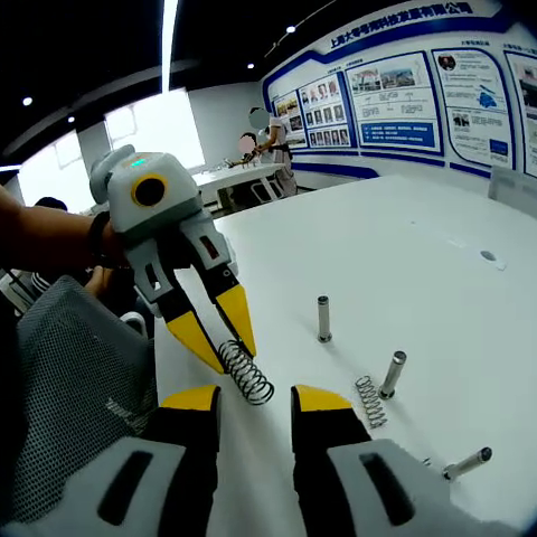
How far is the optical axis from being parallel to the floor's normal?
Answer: roughly 61 degrees
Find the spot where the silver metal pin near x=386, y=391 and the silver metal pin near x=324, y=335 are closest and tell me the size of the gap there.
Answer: roughly 8.6 centimeters
